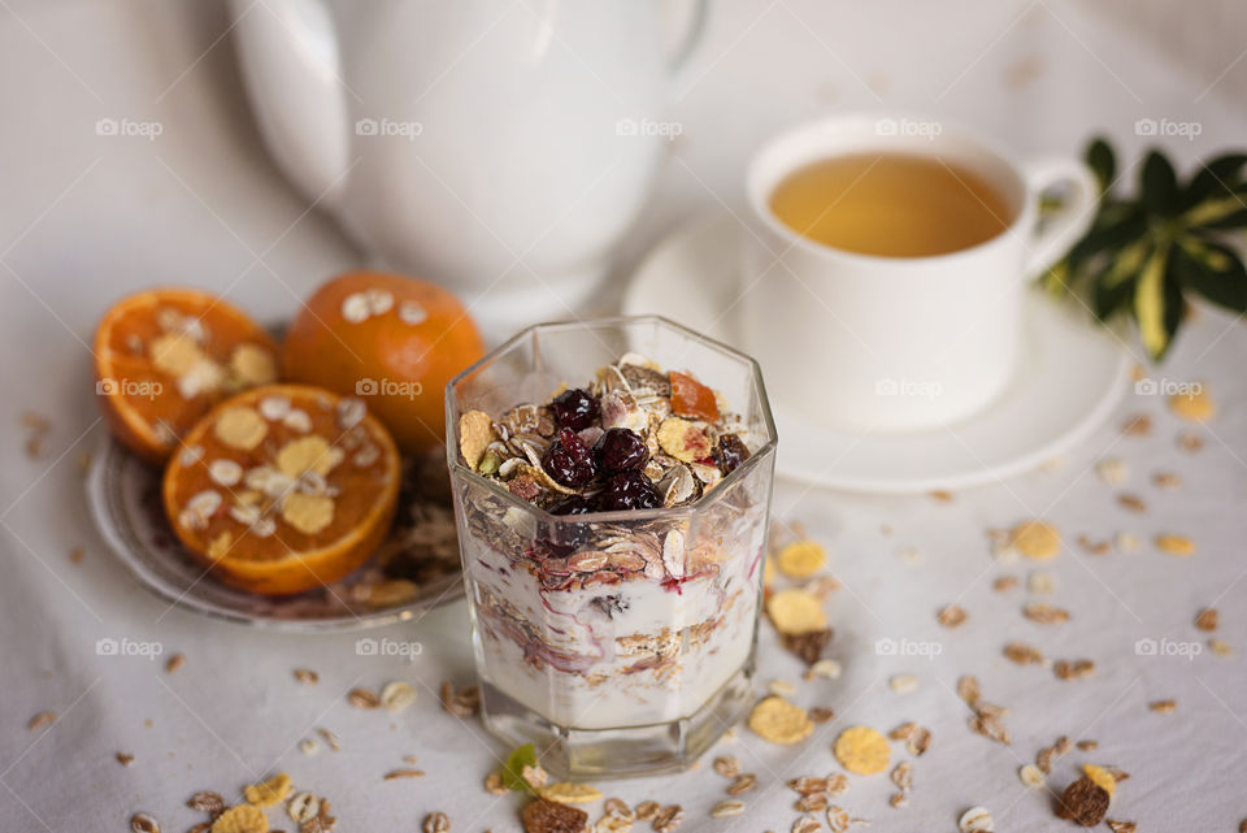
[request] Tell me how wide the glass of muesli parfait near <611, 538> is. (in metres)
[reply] ~0.069 metres.
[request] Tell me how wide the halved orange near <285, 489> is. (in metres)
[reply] ~0.062 metres.
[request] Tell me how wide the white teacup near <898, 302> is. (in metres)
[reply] ~0.092 metres.
